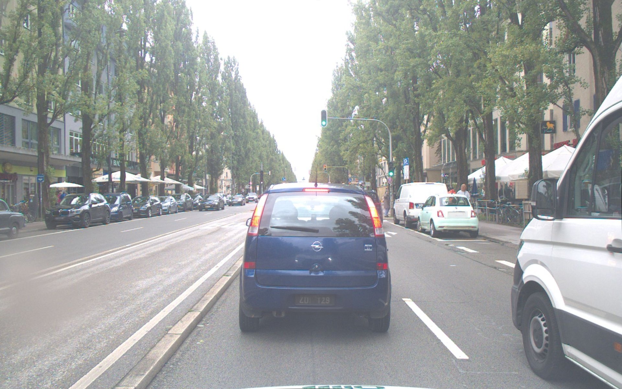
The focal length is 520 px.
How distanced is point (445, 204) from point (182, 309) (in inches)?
527

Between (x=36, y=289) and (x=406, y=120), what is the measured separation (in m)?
39.8

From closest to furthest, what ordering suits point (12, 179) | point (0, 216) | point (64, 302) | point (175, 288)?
point (64, 302) < point (175, 288) < point (0, 216) < point (12, 179)

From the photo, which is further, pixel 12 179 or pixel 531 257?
pixel 12 179

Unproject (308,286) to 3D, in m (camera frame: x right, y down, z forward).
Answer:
(-0.08, 0.91, 5.29)

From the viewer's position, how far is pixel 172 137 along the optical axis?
2634 inches

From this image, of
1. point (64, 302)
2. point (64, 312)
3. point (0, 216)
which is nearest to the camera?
point (64, 312)

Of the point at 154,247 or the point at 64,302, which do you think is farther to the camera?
the point at 154,247

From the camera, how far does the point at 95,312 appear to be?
6148 mm

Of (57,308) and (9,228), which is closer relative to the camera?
(57,308)

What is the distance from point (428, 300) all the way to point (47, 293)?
17.8 ft

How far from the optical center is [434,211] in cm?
1868

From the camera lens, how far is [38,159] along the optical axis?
132ft

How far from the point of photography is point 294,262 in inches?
208

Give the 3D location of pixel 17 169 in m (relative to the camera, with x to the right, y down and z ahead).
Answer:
(-22.63, -1.56, 39.60)

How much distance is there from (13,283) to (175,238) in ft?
26.0

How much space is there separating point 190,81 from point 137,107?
21.7 meters

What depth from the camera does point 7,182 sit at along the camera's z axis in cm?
3817

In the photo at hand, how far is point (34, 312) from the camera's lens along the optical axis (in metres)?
6.22

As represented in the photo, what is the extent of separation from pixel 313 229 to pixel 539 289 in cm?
219

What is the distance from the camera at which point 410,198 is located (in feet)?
74.8

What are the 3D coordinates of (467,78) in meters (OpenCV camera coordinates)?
(7.42, -5.26, 25.55)

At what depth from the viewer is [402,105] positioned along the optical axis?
173ft
